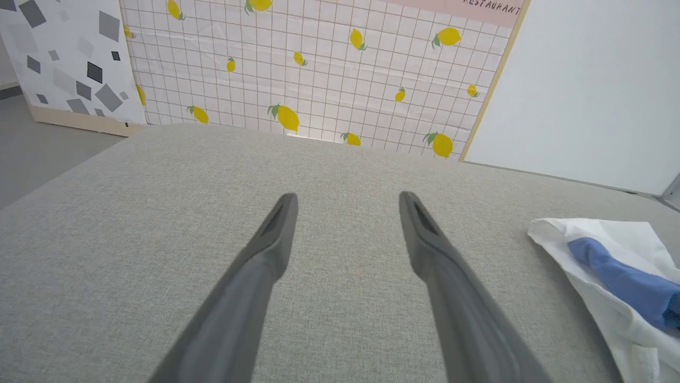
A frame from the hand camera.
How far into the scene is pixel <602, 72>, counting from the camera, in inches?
I'd estimate 37.7 in.
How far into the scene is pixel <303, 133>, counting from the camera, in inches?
I'd estimate 39.5 in.
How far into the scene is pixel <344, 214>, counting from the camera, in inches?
I'd estimate 12.2 in.
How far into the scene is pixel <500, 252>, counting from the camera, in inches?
I'd estimate 11.2 in.
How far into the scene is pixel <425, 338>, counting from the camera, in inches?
I'd estimate 8.0 in.
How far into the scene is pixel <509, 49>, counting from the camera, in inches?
I'd estimate 31.5 in.
